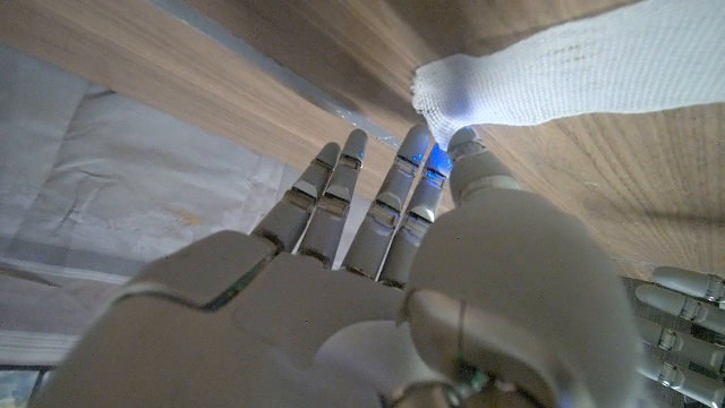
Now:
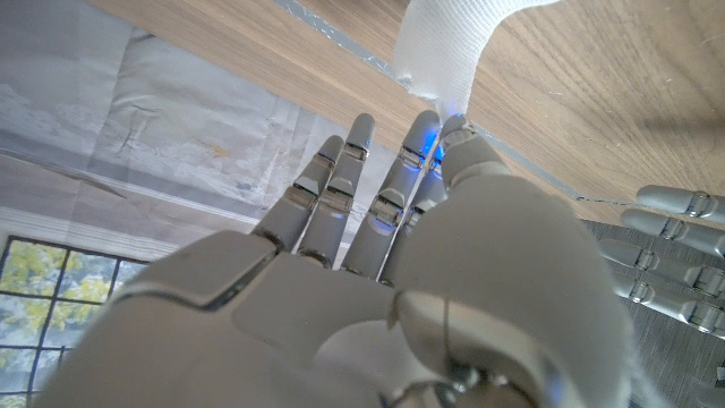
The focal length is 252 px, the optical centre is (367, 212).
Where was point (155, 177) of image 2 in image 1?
[105, 256]
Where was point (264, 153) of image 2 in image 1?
[244, 216]
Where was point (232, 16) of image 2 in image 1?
[223, 87]
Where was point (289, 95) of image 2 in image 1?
[274, 155]
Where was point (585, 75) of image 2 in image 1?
[633, 174]
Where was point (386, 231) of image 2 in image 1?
moved
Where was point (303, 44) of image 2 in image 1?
[306, 118]
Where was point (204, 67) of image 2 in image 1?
[176, 125]
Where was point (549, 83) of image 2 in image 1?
[589, 175]
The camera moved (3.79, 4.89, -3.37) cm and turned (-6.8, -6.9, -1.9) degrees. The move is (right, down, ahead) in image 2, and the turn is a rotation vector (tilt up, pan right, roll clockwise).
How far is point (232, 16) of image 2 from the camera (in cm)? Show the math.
Match in image 1: (223, 87)
Lens distortion: small, but non-square pixels can throw off triangulation
Depth ≈ 23.2 cm
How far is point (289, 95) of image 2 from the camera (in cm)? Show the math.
Match in image 1: (274, 155)
Lens distortion: small, but non-square pixels can throw off triangulation
Depth ≈ 41.4 cm
